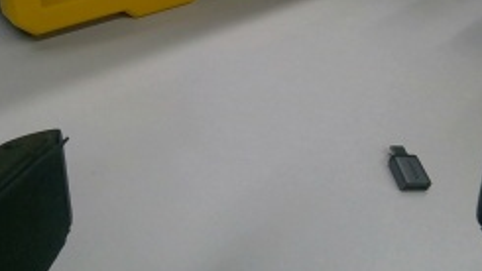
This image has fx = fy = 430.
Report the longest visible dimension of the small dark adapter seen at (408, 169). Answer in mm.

A ruler laid along the small dark adapter seen at (408, 169) would read about 25 millimetres.

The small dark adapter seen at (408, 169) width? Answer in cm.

For the small dark adapter seen at (408, 169), the width is 1.6 centimetres.

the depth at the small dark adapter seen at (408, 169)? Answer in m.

From the viewpoint of this photo, the small dark adapter seen at (408, 169) is 0.209 metres away.

